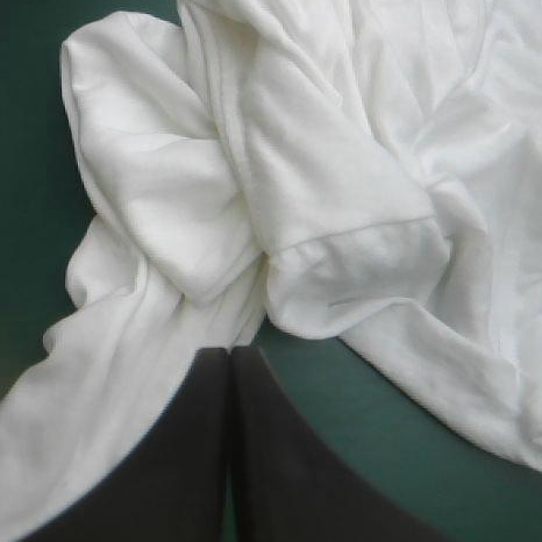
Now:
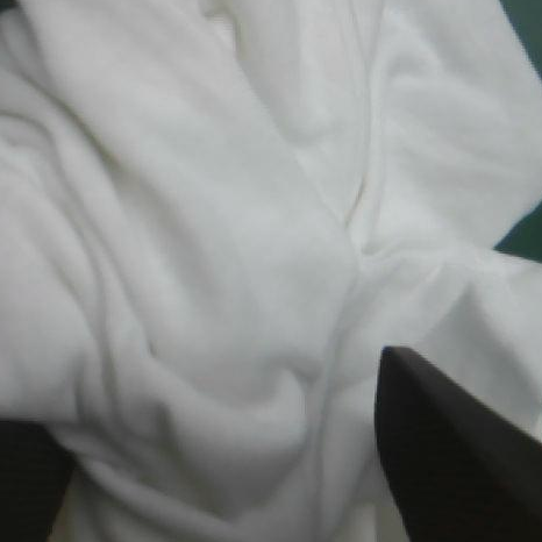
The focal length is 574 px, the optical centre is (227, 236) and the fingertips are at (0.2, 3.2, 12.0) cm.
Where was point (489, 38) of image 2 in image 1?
out of view
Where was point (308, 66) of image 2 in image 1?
out of view
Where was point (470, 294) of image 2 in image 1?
[527, 139]
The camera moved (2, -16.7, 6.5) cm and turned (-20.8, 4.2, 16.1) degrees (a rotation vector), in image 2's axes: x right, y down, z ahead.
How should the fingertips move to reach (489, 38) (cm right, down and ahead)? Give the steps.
Match in image 1: out of view, so can't triangulate
Depth by eye ≈ 14.6 cm
Right of the camera = (x − centre x) × depth / focal length = (489 − 227) × 14.6 / 574 = 6.7 cm
Down from the camera = (y − centre y) × depth / focal length = (38 − 236) × 14.6 / 574 = -5.0 cm
From the fingertips = (right, down, depth) − fingertips = (6.7, -5.0, 14.6) − (0.2, 3.2, 12.0) = (6.5, -8.2, 2.6) cm
If I closed now, would that point be between the fingertips? no
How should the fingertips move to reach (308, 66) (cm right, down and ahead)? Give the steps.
Match in image 1: out of view, so can't triangulate
Depth by eye ≈ 12.4 cm
Right of the camera = (x − centre x) × depth / focal length = (308 − 227) × 12.4 / 574 = 1.7 cm
Down from the camera = (y − centre y) × depth / focal length = (66 − 236) × 12.4 / 574 = -3.7 cm
From the fingertips = (right, down, depth) − fingertips = (1.7, -3.7, 12.4) − (0.2, 3.2, 12.0) = (1.5, -6.9, 0.4) cm
If I closed now, would that point be between the fingertips? no
